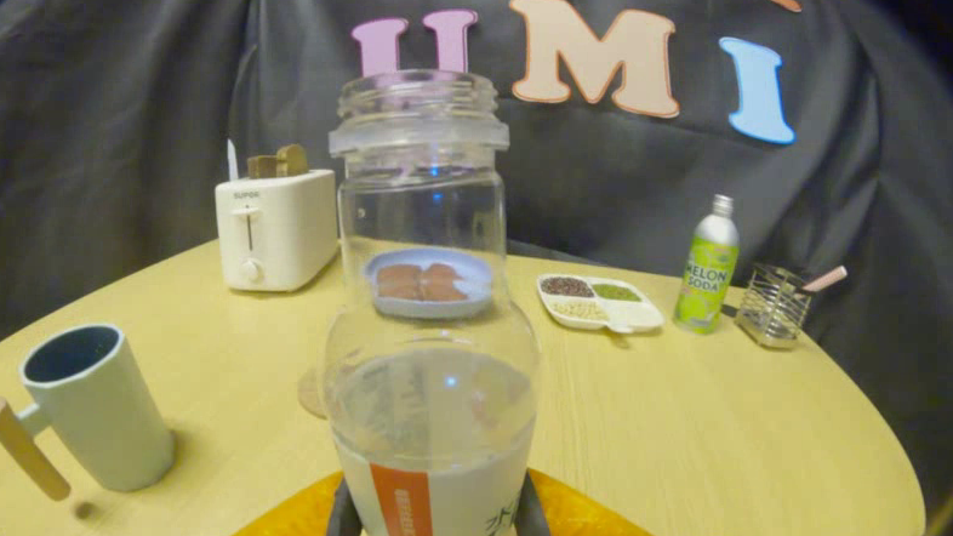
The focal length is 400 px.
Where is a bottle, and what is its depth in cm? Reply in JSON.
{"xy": [429, 363], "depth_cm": 8.5}
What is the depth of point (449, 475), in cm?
8.9
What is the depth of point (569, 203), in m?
0.76
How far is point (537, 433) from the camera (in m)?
0.26
